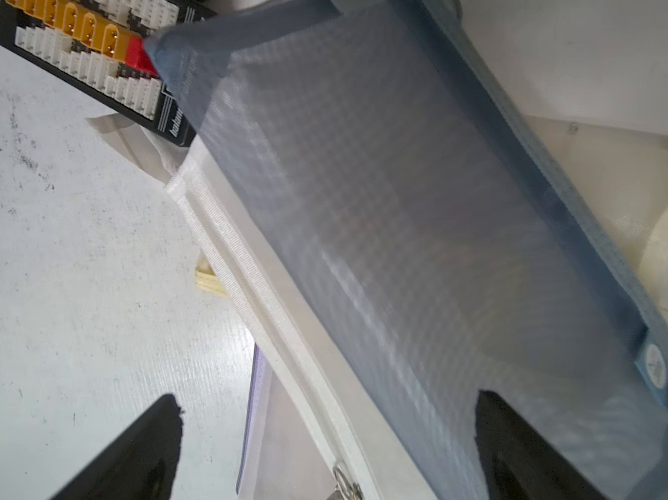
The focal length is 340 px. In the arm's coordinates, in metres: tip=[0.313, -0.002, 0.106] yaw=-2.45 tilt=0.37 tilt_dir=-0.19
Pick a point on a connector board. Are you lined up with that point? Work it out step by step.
Connector board: at (80, 10)
Where the gripper would land: (366, 286)
Gap right in the image ≈ -0.151 m
Gap up in the image ≈ 0.137 m
Image right, in the arm's axes = (cos(yaw), sin(yaw)) = (cos(-2.45), sin(-2.45)) = (-0.770, -0.638)
Image up, in the arm's axes = (-sin(yaw), cos(yaw)) = (0.638, -0.770)
Move = gap right × image right + gap up × image up = -0.151 × (-0.770, -0.638) + 0.137 × (0.638, -0.770) = (0.204, -0.009) m
New position = tip + move = (0.313, -0.002) + (0.204, -0.009) = (0.517, -0.011) m
Length of the move = √(0.204² + (-0.009)²) = 0.204 m
Lined up (within 0.02 m)? 0.204 ≥ 0.02, so no
